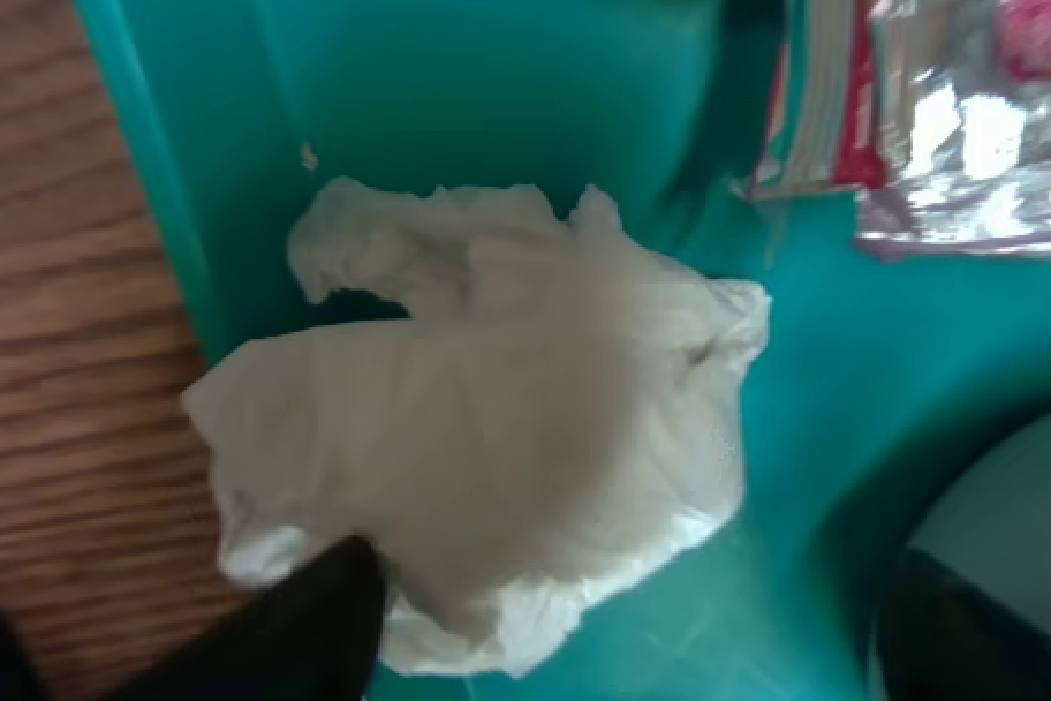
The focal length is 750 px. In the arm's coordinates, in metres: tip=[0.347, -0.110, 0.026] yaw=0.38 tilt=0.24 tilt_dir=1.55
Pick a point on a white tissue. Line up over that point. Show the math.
White tissue: at (501, 430)
Going straight down, the gripper lands at: (625, 579)
Gap right in the image ≈ -0.014 m
Gap up in the image ≈ 0.022 m
Image right, in the arm's axes = (cos(yaw), sin(yaw)) = (cos(0.38), sin(0.38)) = (0.929, 0.371)
Image up, in the arm's axes = (-sin(yaw), cos(yaw)) = (-0.371, 0.929)
Move = gap right * image right + gap up * image up = -0.014 * (0.929, 0.371) + 0.022 * (-0.371, 0.929) = (-0.021, 0.015) m
New position = tip + move = (0.347, -0.110) + (-0.021, 0.015) = (0.326, -0.095) m
Length of the move = sqrt((-0.021)^2 + 0.015^2) = 0.026 m
Already lined up (within 0.02 m)? 0.026 >= 0.02, so no
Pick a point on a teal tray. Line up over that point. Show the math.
Teal tray: at (459, 38)
Going straight down, the gripper lands at: (625, 579)
Gap right in the image ≈ -0.021 m
Gap up in the image ≈ 0.069 m
Image right, in the arm's axes = (cos(yaw), sin(yaw)) = (cos(0.38), sin(0.38)) = (0.929, 0.371)
Image up, in the arm's axes = (-sin(yaw), cos(yaw)) = (-0.371, 0.929)
Move = gap right * image right + gap up * image up = -0.021 * (0.929, 0.371) + 0.069 * (-0.371, 0.929) = (-0.045, 0.056) m
New position = tip + move = (0.347, -0.110) + (-0.045, 0.056) = (0.302, -0.054) m
Length of the move = sqrt((-0.045)^2 + 0.056^2) = 0.072 m
Already lined up (within 0.02 m)? 0.072 >= 0.02, so no
